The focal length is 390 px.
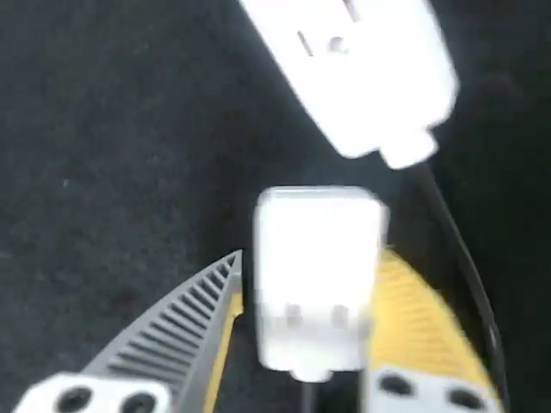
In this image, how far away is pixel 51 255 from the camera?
11.3 centimetres

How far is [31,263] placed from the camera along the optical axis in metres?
0.11

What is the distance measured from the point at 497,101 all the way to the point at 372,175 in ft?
0.12

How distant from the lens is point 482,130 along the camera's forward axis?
0.10 metres

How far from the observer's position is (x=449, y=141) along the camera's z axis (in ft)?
0.34

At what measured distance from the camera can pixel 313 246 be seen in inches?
3.71

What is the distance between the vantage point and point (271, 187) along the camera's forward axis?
10.8 cm

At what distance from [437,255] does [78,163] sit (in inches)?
4.09

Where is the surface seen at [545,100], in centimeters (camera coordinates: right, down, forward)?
(7.3, -2.7, 10.2)

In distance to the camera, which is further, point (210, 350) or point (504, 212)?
point (504, 212)

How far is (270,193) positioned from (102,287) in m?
0.06

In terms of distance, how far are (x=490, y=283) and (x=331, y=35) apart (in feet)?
0.28

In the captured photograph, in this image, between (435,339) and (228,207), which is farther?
(228,207)

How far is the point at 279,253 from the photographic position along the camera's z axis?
96 mm

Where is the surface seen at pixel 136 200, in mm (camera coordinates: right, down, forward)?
(-36, 0, 109)

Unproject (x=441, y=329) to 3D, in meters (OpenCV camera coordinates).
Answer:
(0.038, 0.028, 0.085)

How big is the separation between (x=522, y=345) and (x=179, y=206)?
11.4 centimetres

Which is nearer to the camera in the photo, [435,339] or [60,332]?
[435,339]

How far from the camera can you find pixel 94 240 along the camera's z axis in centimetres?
11.2

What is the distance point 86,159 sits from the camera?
10.6 cm
